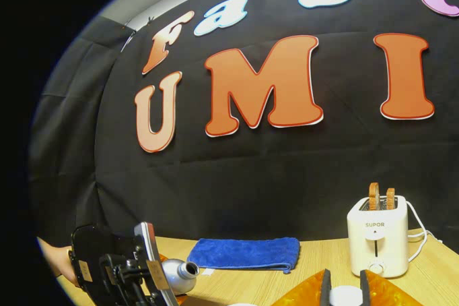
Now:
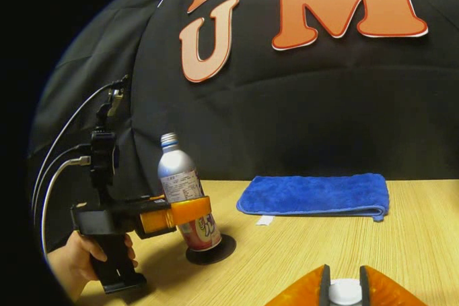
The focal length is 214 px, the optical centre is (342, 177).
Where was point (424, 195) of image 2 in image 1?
[328, 251]
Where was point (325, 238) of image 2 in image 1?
[247, 286]
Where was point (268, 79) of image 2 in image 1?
[204, 160]
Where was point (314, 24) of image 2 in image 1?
[236, 113]
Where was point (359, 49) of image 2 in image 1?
[270, 137]
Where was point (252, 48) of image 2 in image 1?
[191, 129]
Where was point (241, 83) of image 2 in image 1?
[184, 160]
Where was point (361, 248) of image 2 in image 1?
[272, 293]
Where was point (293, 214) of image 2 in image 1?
[227, 268]
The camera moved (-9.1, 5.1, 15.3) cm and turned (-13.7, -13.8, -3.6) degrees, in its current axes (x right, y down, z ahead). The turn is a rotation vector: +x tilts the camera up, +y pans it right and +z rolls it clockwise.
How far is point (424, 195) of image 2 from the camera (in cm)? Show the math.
Match in image 1: (328, 251)
Lens distortion: too large to triangulate
Depth by eye ~ 44.4 cm
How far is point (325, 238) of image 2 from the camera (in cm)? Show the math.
Match in image 1: (247, 286)
Lens distortion: too large to triangulate
Depth by eye ~ 32.1 cm
